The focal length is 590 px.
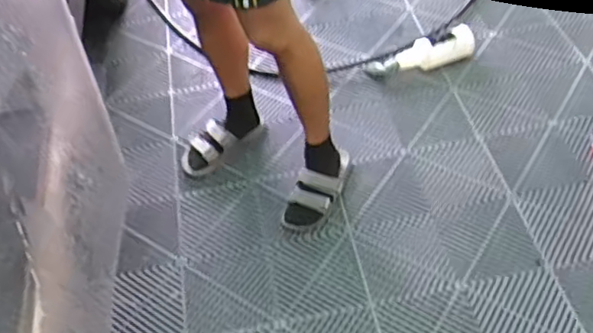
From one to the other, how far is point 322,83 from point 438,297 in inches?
19.83

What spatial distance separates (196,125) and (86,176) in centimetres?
64.3

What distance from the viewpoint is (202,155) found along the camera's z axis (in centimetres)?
141.7

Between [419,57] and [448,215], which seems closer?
[448,215]

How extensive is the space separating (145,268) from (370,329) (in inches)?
19.51

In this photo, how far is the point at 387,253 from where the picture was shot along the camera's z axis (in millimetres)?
1280

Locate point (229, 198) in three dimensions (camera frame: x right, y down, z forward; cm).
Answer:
(-15.9, 7.5, 139.4)

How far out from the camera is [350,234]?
1312 mm

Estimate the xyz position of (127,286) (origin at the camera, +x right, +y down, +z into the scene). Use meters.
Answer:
(-0.358, 0.254, 1.242)

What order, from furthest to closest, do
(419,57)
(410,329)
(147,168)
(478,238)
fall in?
1. (419,57)
2. (147,168)
3. (478,238)
4. (410,329)

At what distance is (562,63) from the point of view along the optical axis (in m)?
1.668

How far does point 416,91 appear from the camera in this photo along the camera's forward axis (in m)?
1.603

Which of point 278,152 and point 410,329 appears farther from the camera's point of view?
point 278,152

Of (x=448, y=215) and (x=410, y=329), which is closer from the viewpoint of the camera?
(x=410, y=329)

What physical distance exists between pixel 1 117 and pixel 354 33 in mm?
1263

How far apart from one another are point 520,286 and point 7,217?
980 millimetres

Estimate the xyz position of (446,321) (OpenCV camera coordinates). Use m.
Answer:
(0.297, 0.306, 1.163)

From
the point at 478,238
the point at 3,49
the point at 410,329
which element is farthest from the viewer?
the point at 478,238

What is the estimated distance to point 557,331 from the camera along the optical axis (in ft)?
3.746

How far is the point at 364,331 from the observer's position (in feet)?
3.837

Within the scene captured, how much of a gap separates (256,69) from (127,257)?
0.685 m

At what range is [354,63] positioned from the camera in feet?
5.495

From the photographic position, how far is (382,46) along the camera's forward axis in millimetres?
1736
